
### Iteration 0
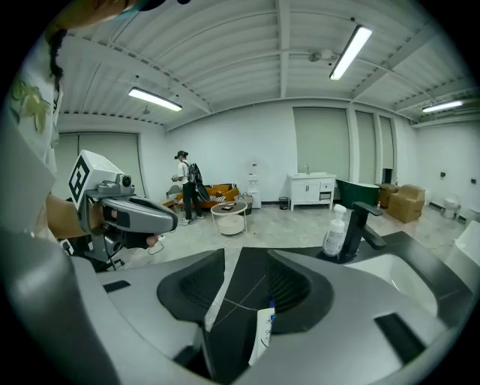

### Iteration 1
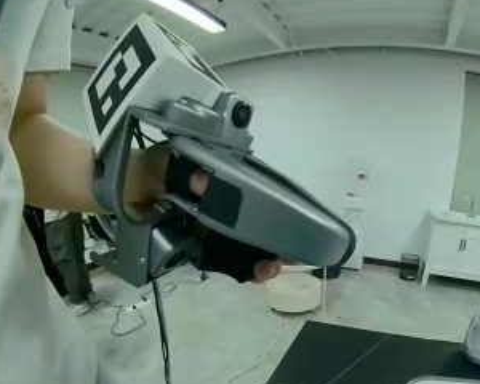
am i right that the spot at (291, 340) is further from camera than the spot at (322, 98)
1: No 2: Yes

1

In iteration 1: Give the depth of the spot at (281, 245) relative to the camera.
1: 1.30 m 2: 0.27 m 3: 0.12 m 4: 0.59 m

3

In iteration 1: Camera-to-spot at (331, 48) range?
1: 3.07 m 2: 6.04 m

1

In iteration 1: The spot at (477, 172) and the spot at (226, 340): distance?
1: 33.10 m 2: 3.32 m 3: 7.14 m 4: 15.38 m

2

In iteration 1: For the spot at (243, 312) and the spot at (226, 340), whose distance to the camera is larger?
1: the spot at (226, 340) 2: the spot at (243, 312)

2

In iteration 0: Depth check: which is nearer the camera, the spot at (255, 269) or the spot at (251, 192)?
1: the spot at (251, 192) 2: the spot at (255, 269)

2

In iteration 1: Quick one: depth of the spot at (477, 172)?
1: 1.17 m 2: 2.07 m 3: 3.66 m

2

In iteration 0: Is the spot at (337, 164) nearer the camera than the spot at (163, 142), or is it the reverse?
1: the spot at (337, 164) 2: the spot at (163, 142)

1

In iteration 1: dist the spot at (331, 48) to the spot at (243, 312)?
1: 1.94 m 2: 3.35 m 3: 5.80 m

2

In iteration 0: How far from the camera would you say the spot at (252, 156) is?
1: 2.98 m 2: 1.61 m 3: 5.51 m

1

